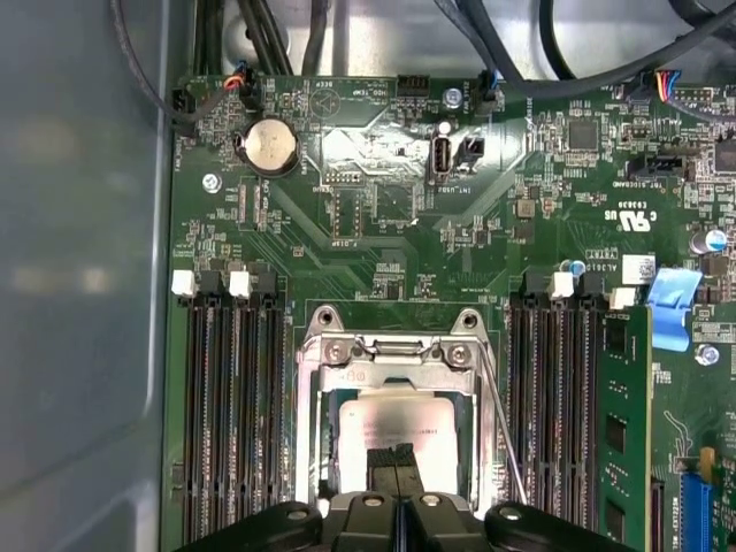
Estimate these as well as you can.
depth from camera for the point at [474, 222]
Use mm. A rough figure will do. Digits only.
179
Camera distance of the cover @ [344, 376], in mm? A rough figure will do. Digits only.
170
Work out whether the point at [32, 328] or the chip @ [397, 416] is the more distant one.
chip @ [397, 416]
What's the spatial distance between the cover @ [344, 376] and the chip @ [397, 416], in mm? A rough figure will do. Digits only.
24
